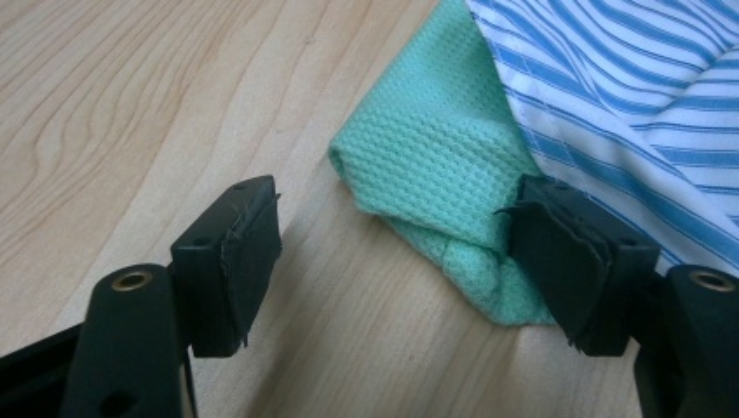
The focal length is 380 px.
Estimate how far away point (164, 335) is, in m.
0.055
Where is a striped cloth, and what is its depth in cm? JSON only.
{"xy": [619, 68], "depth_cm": 11.4}
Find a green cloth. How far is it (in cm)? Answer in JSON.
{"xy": [429, 155], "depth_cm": 10.5}
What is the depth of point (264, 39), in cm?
13.8
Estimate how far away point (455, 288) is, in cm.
10.2
